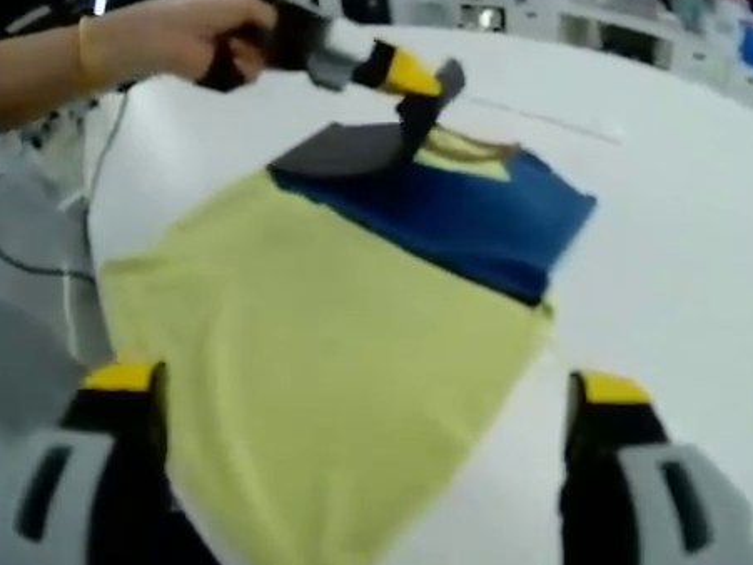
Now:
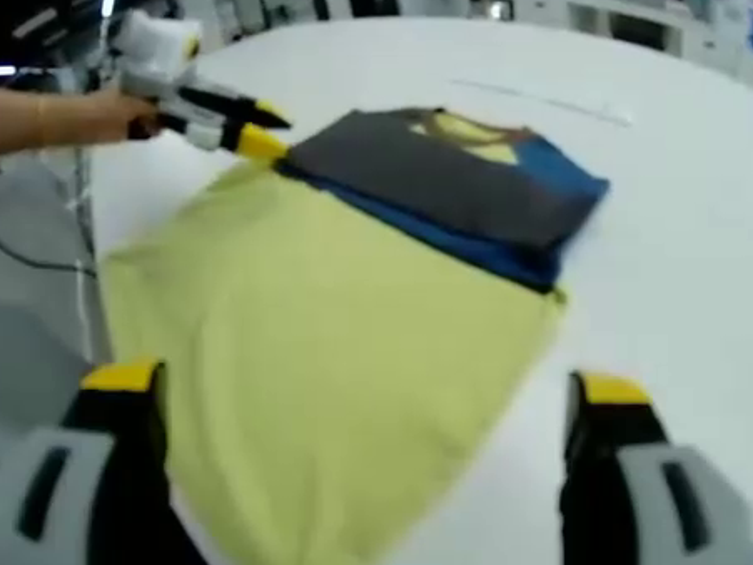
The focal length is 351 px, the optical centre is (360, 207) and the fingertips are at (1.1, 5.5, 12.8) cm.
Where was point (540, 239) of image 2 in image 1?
[529, 254]
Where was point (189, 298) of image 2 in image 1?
[192, 306]
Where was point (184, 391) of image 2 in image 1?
[186, 394]
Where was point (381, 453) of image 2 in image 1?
[383, 458]
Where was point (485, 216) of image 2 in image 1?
[476, 230]
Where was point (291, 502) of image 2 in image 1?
[299, 504]
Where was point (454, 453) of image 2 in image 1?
[451, 458]
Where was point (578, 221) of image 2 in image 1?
[566, 237]
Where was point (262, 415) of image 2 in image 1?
[269, 420]
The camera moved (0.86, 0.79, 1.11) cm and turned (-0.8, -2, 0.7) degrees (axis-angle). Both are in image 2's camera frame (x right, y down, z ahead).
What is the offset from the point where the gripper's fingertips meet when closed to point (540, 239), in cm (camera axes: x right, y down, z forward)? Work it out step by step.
Match in image 1: (529, 254)
Lens distortion: too large to triangulate
Estimated depth: about 21.9 cm
Right of the camera: about 12.4 cm
Down from the camera: about 2.3 cm
Offset = (right, down, depth) - fingertips = (12.4, 2.3, 21.9) - (1.1, 5.5, 12.8) = (11.3, -3.2, 9.1) cm
Would the fingertips close on that exact spot? no
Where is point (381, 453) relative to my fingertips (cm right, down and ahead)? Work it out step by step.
Match in image 1: (383, 458)
Lens distortion: too large to triangulate
Estimated depth: about 14.3 cm
Right of the camera: about 1.1 cm
Down from the camera: about 12.2 cm
Offset = (right, down, depth) - fingertips = (1.1, 12.2, 14.3) - (1.1, 5.5, 12.8) = (0.0, 6.7, 1.5) cm
Would the fingertips close on that exact spot? no
